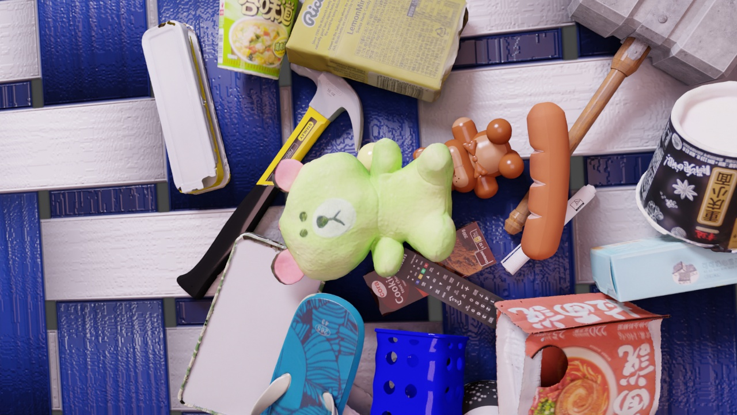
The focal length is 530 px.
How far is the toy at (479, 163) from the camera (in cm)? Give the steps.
Edge pixels: (491, 121), (490, 197)
True size ≈ 8.5 cm
Apparent size = √((491 - 490)² + (197 - 121)²) = 76 px
Depth = focal length × true size / apparent size = 530 × 8.5 / 76 = 59.3 cm
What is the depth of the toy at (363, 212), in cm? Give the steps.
Edge pixels: (278, 222), (454, 223)
True size ≈ 18.7 cm
Apparent size = √((454 - 278)² + (223 - 222)²) = 176 px
Depth = focal length × true size / apparent size = 530 × 18.7 / 176 = 56.3 cm
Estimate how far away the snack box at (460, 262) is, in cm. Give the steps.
Edge pixels: (374, 296), (486, 241)
True size ≈ 14.3 cm
Apparent size = √((486 - 374)² + (296 - 241)²) = 125 px
Depth = focal length × true size / apparent size = 530 × 14.3 / 125 = 60.6 cm
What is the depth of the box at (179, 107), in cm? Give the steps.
Edge pixels: (165, 21), (207, 192)
True size ≈ 21.5 cm
Apparent size = √((207 - 165)² + (192 - 21)²) = 176 px
Depth = focal length × true size / apparent size = 530 × 21.5 / 176 = 64.7 cm
